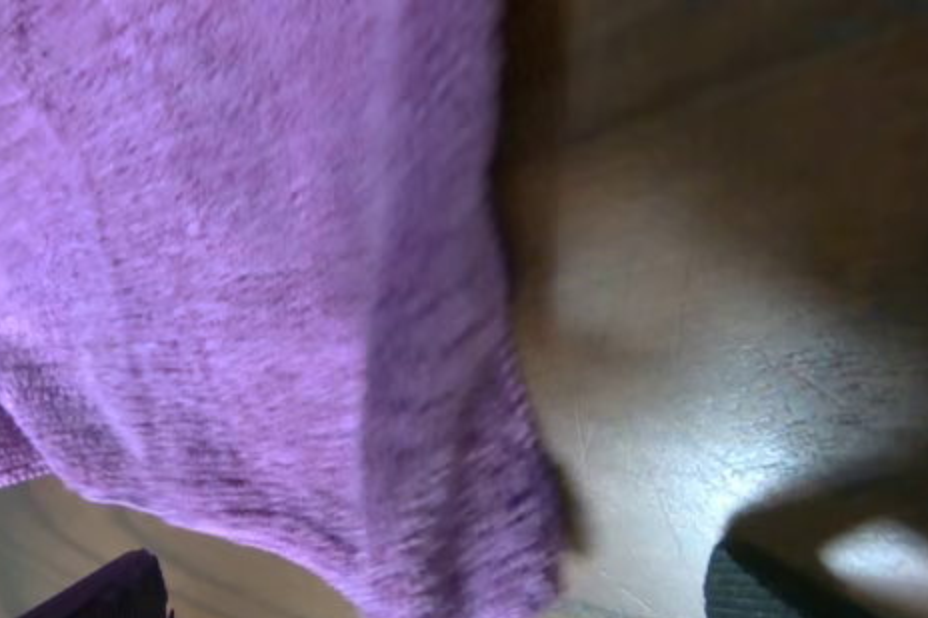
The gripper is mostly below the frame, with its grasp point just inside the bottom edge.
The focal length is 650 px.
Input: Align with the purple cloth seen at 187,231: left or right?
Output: The purple cloth seen at 187,231? left.
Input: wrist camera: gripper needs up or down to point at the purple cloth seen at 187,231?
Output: That's a move up.
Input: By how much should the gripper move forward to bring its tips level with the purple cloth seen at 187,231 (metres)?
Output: 0.064 m along the approach axis.
